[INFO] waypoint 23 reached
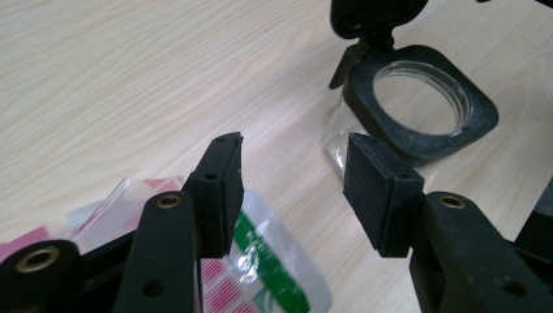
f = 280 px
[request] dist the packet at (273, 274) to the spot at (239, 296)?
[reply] 1.8 cm
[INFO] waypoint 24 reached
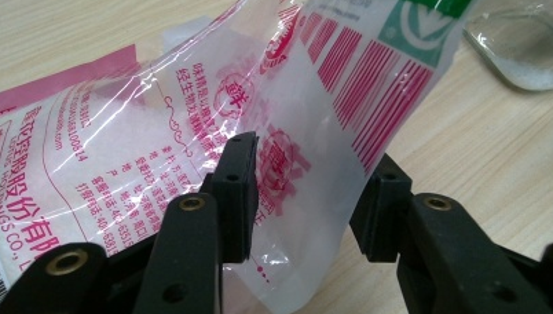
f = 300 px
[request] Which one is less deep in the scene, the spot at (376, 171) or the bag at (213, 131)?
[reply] the spot at (376, 171)
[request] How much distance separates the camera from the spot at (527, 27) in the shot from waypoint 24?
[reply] 19.6 cm
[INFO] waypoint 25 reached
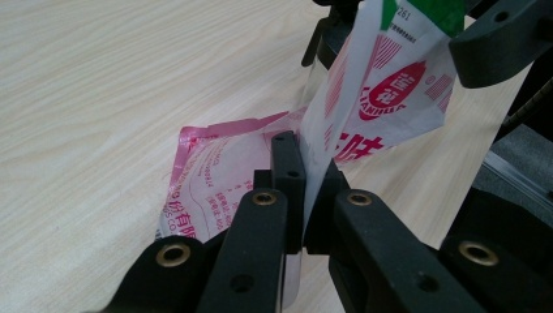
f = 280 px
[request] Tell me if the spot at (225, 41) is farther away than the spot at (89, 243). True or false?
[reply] true
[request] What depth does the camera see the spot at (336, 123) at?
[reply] 7.7 cm
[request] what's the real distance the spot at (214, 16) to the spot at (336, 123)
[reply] 30.2 cm
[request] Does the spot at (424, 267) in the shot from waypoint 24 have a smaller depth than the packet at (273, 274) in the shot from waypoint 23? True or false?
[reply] true
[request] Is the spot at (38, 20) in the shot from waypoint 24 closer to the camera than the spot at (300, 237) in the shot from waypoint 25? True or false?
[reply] false
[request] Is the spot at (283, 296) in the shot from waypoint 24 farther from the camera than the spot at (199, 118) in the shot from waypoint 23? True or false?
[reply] false
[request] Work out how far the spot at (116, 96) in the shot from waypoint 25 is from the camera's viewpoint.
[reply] 23.6 cm
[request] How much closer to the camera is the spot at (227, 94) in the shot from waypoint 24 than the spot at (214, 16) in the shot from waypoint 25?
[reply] 17.6 cm
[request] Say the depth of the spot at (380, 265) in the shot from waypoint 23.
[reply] 19.9 cm
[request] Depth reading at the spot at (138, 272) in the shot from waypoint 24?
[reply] 6.6 cm
